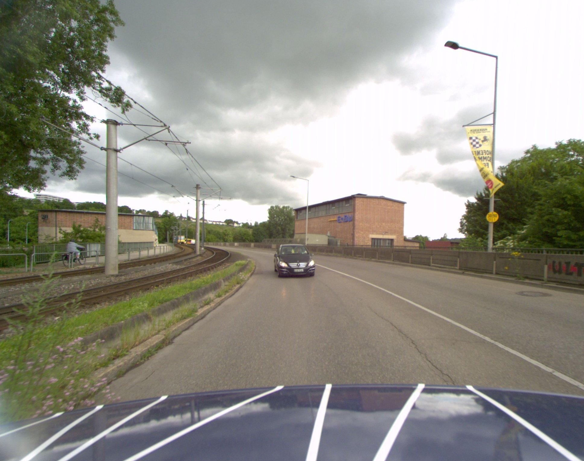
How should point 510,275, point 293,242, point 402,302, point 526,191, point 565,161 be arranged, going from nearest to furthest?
point 402,302, point 510,275, point 526,191, point 565,161, point 293,242

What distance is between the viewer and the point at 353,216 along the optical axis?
42582 millimetres

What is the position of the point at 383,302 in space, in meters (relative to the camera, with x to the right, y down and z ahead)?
(2.59, 2.03, 7.27)

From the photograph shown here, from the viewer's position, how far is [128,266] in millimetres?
19465

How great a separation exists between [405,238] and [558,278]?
40473mm

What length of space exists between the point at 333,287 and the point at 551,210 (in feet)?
43.1

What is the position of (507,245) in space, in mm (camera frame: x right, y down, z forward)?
(13029, 898, 14828)

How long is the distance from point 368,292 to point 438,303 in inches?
100

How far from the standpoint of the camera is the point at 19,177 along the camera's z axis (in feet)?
53.1

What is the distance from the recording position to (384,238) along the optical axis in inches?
1737

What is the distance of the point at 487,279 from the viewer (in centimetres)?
950

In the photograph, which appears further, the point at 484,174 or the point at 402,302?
the point at 484,174

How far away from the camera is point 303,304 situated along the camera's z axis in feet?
24.9

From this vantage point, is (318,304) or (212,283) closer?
(318,304)

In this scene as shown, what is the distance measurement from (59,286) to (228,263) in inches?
405

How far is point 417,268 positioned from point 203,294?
11.6 metres

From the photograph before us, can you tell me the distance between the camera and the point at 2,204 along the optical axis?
1721cm

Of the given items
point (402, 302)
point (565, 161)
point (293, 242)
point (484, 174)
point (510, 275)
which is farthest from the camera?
point (293, 242)

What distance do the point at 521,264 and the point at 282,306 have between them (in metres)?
8.30

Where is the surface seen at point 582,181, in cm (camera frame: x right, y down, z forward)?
(1473, -252, 1215)

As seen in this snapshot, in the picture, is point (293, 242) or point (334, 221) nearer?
point (293, 242)

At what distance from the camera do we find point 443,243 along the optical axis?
3337cm

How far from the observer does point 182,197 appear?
2824 centimetres
